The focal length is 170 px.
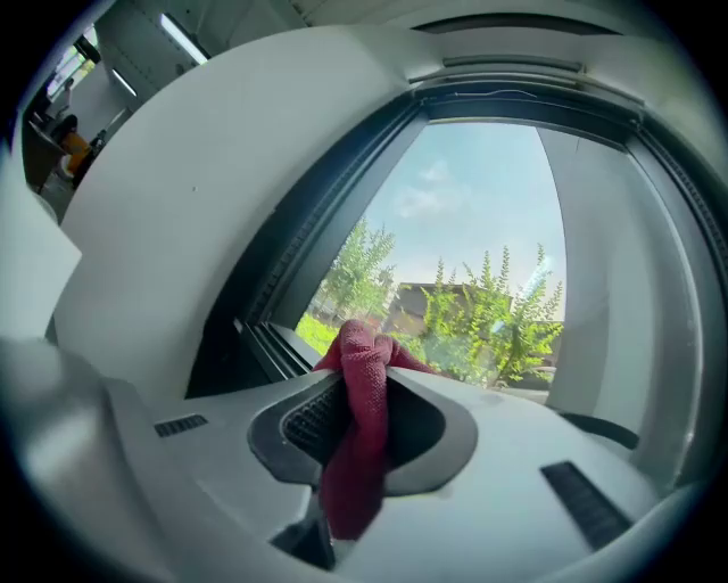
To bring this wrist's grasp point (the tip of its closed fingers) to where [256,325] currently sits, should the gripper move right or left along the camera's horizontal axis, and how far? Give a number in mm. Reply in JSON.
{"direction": "left", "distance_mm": 150}

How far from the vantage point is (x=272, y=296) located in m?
0.223

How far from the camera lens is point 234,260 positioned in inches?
8.09

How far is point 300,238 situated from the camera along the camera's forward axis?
243 millimetres

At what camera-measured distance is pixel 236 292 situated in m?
0.213

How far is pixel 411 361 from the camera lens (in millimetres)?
106

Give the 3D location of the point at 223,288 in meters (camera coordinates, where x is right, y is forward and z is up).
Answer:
(-0.206, 0.200, -0.005)

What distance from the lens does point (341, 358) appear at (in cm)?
9.1

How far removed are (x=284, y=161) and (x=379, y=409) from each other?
0.324 m

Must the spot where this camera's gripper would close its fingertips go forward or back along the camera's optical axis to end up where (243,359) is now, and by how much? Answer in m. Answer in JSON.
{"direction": "forward", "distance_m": 0.086}

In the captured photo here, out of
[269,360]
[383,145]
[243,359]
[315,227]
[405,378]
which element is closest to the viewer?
[405,378]

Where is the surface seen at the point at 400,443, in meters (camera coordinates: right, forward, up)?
(0.017, 0.071, -0.084)

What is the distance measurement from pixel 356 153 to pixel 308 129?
99 millimetres

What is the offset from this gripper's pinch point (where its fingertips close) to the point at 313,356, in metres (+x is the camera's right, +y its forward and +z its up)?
(-0.063, 0.094, -0.037)

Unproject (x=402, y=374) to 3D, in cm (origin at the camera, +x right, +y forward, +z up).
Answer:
(1.8, 8.8, -4.9)

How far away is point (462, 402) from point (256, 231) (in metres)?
0.291

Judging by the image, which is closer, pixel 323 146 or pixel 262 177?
pixel 262 177

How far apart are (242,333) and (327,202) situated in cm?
23.0

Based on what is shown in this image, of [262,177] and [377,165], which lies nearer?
[262,177]

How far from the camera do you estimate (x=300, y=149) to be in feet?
0.752

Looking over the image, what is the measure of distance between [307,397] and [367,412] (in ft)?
0.111

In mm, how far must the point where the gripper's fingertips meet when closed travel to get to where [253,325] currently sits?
183

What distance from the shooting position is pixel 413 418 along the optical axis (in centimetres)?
6.8

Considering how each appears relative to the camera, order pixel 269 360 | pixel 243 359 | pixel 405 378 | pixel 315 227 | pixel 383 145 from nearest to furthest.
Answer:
pixel 405 378
pixel 269 360
pixel 243 359
pixel 315 227
pixel 383 145

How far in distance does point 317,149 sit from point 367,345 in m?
0.330

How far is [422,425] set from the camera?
0.207 ft
